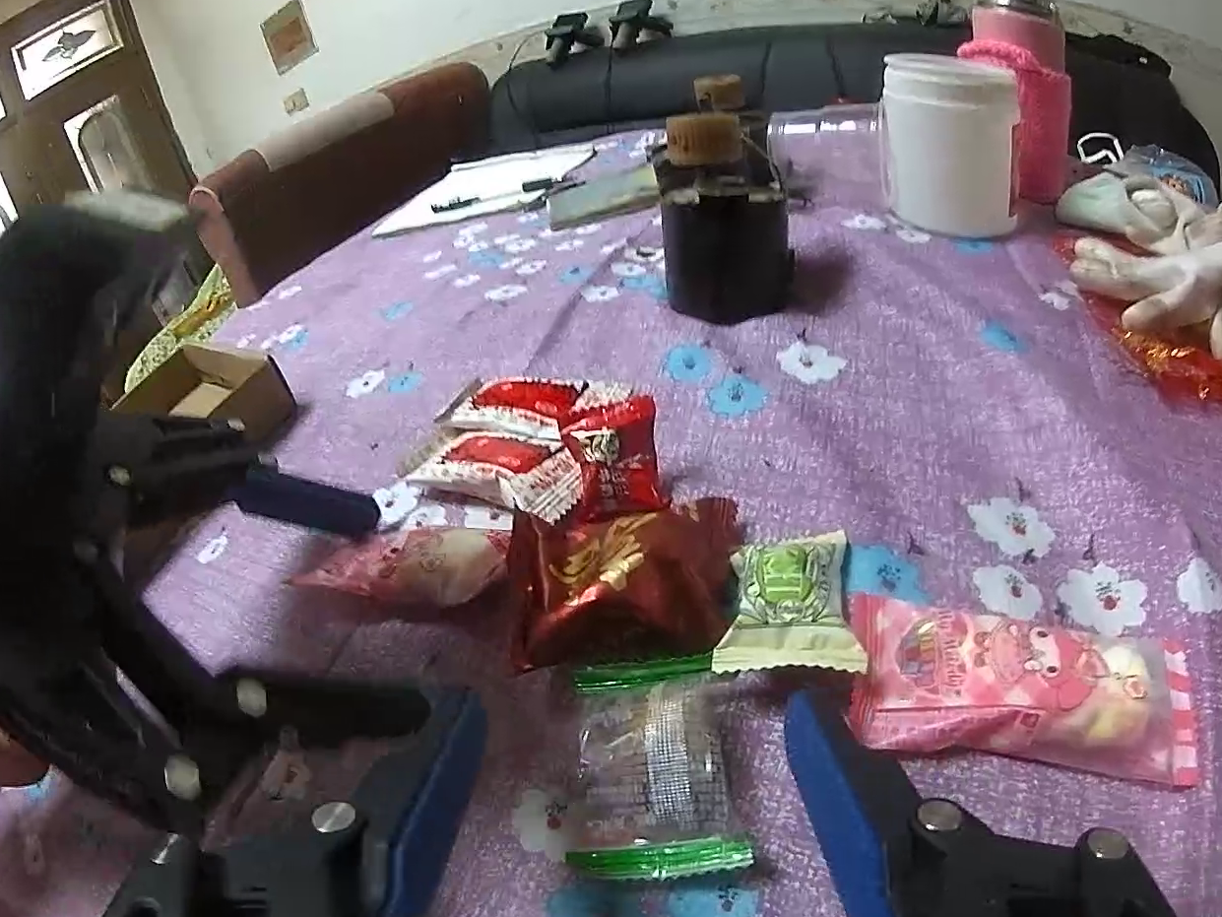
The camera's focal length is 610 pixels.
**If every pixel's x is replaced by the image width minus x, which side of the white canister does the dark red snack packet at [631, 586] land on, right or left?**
Right.

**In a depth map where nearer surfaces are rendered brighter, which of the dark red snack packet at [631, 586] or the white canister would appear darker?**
The white canister.

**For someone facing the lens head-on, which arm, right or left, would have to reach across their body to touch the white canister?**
Right.

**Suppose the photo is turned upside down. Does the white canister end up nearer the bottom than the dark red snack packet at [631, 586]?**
Yes.

